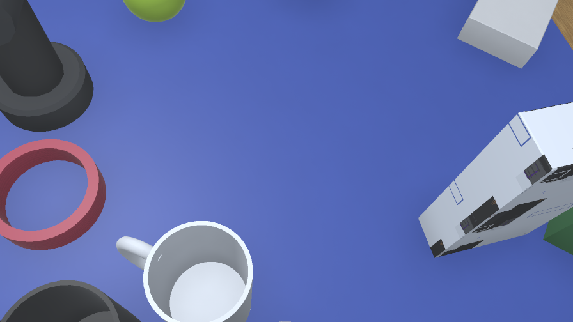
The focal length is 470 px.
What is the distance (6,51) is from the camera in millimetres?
368

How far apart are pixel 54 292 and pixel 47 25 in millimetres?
327

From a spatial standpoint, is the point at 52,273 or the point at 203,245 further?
the point at 52,273

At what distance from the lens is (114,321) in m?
0.281

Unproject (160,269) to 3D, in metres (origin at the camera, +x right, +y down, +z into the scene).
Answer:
(-0.089, 0.077, 0.331)

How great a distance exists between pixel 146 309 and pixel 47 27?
32.3cm

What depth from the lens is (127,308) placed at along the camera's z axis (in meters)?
0.381

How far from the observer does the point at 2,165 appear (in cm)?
40.2

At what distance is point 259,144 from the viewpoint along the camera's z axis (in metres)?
0.458

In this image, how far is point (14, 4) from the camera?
32.7cm

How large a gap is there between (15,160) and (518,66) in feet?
1.704

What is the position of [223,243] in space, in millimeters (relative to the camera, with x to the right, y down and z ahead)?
(-46, 60, 342)

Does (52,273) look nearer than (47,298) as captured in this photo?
No

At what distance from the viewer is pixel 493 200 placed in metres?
0.316

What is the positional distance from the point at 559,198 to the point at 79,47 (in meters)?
0.464

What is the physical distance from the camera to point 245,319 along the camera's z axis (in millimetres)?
373

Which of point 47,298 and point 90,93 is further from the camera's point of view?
point 90,93
